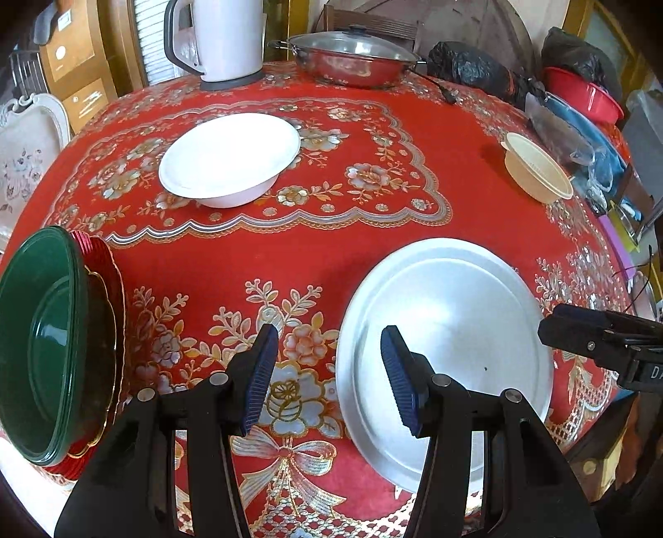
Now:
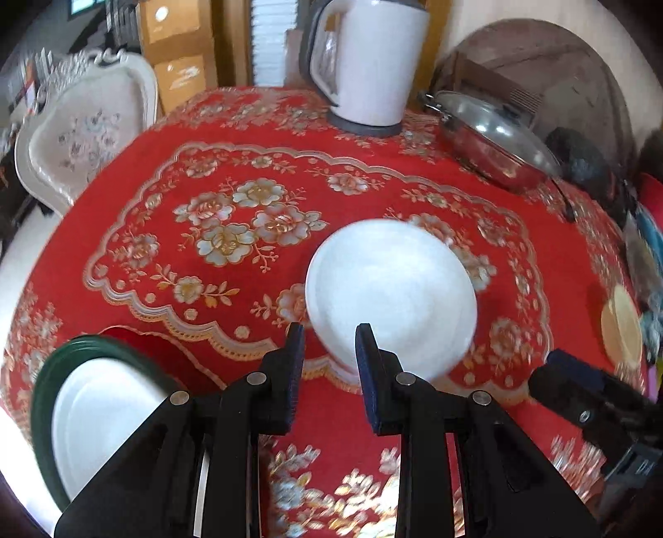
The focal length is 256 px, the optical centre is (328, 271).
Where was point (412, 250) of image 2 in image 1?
[246, 128]
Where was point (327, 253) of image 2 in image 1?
[176, 146]
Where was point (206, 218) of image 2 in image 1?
[109, 177]
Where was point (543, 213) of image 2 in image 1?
[413, 99]
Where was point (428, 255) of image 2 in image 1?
[258, 127]
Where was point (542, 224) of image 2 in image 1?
[410, 105]
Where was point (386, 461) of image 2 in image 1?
[252, 291]
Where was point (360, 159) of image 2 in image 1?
[223, 103]
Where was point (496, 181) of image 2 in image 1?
[354, 85]
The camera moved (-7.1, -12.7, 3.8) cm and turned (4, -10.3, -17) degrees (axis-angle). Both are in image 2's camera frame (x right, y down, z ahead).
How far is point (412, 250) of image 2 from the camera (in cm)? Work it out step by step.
Match in image 1: (246, 128)
Lens distortion: too large to triangulate
Depth ≈ 20.9 cm
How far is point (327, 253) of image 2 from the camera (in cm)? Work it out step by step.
Match in image 1: (176, 146)
Lens distortion: too large to triangulate
Depth ≈ 19.0 cm
